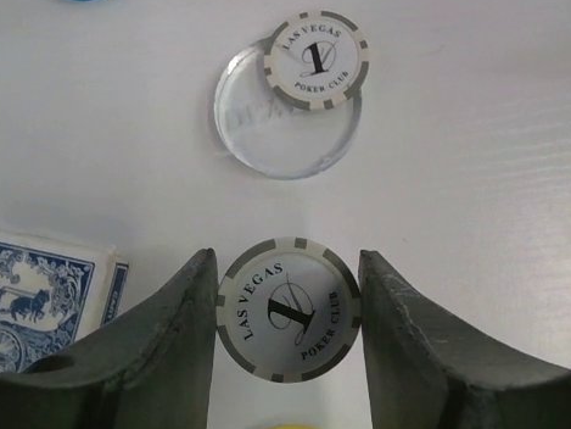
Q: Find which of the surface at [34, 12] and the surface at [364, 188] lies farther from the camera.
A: The surface at [34, 12] is further away.
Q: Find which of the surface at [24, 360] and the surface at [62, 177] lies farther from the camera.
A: The surface at [62, 177] is further away.
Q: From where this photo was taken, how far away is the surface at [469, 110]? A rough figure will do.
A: It's 0.20 m away.
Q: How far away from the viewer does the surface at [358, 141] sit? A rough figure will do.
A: Estimated at 0.20 m.
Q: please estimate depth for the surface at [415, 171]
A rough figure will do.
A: Around 0.20 m.
